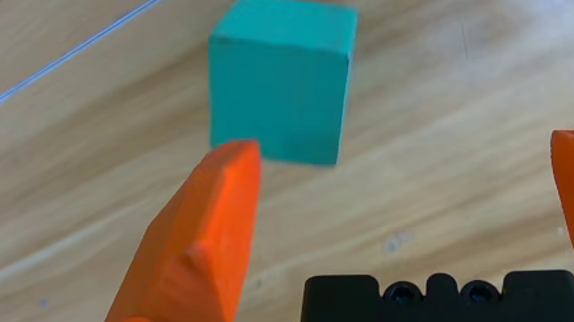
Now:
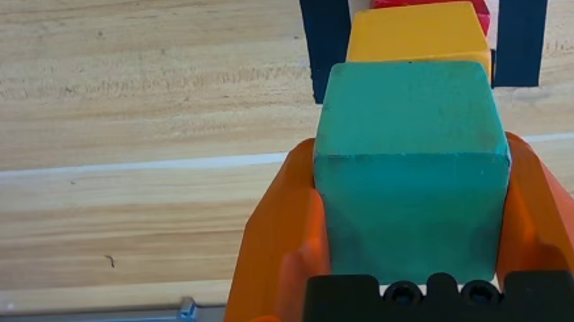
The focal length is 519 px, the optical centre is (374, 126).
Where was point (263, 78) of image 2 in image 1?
out of view
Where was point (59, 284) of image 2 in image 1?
out of view
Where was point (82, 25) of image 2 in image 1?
out of view
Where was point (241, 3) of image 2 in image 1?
hidden
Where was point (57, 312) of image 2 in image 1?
out of view
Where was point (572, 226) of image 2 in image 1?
on the gripper
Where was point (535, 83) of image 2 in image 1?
out of view
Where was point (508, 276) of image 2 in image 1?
on the gripper
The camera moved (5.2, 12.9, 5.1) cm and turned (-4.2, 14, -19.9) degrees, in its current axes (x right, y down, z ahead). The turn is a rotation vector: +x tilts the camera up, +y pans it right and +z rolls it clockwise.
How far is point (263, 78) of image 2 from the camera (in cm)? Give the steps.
In image 1: out of view, so can't triangulate
Depth by eye ≈ 23.3 cm
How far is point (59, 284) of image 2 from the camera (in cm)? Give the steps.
In image 1: out of view, so can't triangulate
Depth by eye ≈ 31.5 cm
